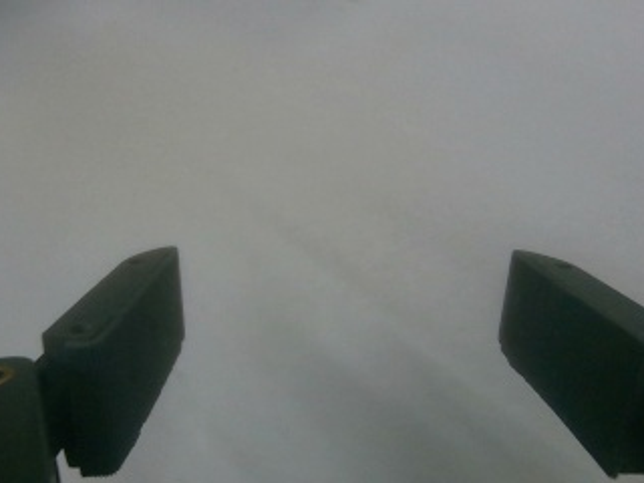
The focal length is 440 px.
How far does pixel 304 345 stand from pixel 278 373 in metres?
0.01

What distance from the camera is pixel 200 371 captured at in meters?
0.15

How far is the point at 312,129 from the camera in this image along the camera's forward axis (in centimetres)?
20.5

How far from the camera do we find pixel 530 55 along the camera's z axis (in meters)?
0.22

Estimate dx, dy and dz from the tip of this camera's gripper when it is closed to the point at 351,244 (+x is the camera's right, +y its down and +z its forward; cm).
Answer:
(0.8, -0.5, 6.2)

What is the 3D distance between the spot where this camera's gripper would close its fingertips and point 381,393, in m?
0.06

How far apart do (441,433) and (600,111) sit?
15.8 centimetres

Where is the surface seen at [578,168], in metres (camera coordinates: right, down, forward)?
(0.105, -0.030, 0.184)

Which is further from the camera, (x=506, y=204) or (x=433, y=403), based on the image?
(x=506, y=204)

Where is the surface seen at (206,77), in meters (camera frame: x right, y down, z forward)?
(-0.062, -0.087, 0.230)

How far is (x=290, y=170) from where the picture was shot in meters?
0.20

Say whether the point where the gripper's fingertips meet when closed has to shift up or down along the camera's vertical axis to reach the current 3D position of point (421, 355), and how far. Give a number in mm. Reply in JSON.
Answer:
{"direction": "down", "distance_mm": 33}

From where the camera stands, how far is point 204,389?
15.0cm

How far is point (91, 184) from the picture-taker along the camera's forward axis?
0.647ft

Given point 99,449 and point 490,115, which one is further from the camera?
point 490,115

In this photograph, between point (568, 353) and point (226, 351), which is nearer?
point (568, 353)

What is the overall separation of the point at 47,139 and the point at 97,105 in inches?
1.21

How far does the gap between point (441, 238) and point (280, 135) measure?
0.288ft

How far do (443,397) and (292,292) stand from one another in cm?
6.3

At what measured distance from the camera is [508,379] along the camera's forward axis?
146 millimetres

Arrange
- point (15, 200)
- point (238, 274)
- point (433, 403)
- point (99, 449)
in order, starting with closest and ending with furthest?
point (99, 449)
point (433, 403)
point (238, 274)
point (15, 200)

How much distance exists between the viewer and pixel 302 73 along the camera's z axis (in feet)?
0.74

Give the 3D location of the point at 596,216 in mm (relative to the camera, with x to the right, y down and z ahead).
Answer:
(106, -10, 173)

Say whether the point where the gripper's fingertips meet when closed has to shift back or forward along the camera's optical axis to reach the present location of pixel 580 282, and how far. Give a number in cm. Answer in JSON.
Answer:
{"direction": "back", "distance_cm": 2.8}

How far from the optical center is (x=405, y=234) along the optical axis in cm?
17.6

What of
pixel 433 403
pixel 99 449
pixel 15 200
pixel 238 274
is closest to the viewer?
pixel 99 449
